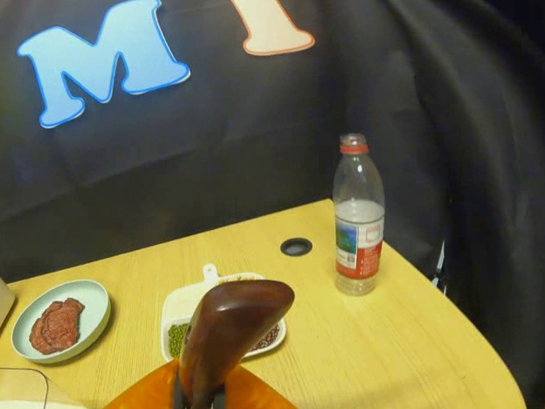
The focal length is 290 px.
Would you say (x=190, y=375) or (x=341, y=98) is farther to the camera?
(x=341, y=98)

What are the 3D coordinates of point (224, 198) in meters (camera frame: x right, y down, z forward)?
(-0.107, -0.015, 0.621)

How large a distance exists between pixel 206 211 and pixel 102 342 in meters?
0.392

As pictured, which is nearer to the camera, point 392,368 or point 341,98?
point 392,368

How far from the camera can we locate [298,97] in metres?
0.579

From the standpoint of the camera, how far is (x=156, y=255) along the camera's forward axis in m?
0.525

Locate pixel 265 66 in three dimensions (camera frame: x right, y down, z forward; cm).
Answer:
(0.8, -33.7, 54.1)

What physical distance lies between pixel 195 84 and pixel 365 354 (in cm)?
59.3

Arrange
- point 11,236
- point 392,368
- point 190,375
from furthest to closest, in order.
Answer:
point 11,236 > point 392,368 > point 190,375

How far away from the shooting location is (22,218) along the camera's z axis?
1.610 feet

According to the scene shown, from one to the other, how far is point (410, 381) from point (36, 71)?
34.76 inches

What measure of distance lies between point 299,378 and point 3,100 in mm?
827

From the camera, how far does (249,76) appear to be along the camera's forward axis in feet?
1.775

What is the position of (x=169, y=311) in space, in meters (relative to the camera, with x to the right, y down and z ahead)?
(-0.140, 0.172, 0.349)

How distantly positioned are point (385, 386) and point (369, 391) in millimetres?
18

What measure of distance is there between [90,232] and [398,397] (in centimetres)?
69.7

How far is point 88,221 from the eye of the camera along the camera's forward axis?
551 millimetres

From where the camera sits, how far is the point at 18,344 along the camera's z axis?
251mm

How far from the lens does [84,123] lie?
0.479m

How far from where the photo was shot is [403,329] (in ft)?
0.927

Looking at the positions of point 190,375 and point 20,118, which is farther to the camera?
point 20,118

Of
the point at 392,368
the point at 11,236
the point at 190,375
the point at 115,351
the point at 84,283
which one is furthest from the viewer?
the point at 11,236

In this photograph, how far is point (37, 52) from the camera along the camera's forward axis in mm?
378
